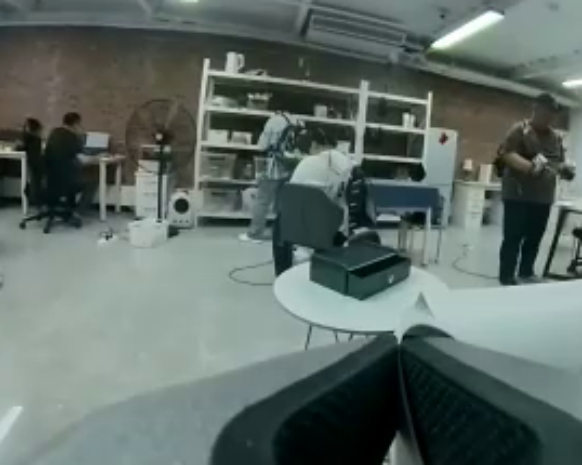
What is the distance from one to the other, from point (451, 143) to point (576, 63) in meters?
2.293

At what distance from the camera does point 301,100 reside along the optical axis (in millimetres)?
4245

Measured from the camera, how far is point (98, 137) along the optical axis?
412.7 cm

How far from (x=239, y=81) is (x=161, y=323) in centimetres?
310.2

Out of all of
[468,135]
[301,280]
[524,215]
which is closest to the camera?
[301,280]

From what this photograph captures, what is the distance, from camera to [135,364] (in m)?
1.593

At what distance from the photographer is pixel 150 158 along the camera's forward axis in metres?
4.192

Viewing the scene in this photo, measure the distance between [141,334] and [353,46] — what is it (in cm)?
418.2

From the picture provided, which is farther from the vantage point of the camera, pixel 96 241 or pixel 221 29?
pixel 221 29

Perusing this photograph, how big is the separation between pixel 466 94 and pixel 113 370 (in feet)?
18.139

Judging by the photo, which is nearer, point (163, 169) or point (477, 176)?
point (163, 169)

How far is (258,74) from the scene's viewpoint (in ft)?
12.584

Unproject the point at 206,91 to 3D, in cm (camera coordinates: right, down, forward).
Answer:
(-115.4, -175.5, 408.1)

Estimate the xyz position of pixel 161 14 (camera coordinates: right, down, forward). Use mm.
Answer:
(-1935, -2822, 3925)

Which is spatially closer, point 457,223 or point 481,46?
point 481,46

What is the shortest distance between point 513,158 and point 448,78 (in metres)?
3.236

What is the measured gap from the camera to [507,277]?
7.880 ft

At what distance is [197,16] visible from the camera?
13.079ft

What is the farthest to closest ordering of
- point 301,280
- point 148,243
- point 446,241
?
point 446,241 → point 148,243 → point 301,280

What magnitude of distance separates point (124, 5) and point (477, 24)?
454.1cm

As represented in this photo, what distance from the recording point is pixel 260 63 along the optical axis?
427.0 centimetres

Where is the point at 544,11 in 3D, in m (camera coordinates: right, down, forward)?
(2.604, -2.377, 2.285)

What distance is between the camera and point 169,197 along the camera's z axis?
407.2 cm
